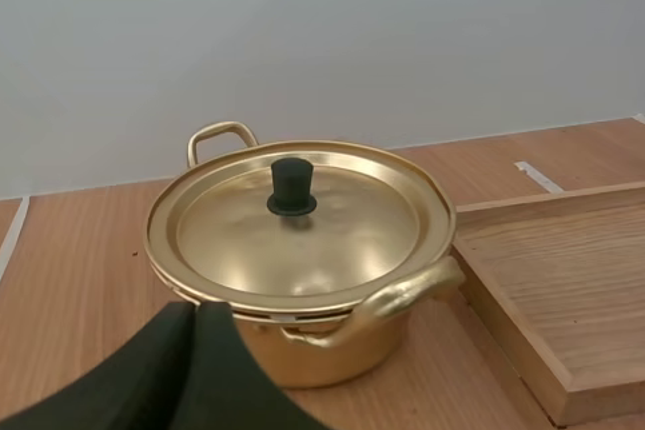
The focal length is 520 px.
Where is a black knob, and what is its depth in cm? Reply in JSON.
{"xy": [290, 199], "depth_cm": 27.8}
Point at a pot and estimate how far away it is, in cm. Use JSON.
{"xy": [319, 237], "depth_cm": 26.4}
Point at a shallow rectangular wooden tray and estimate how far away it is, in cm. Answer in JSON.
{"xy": [569, 270], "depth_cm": 32.5}
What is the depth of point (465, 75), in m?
0.481
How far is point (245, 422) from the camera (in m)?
0.065
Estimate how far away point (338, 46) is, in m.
0.452
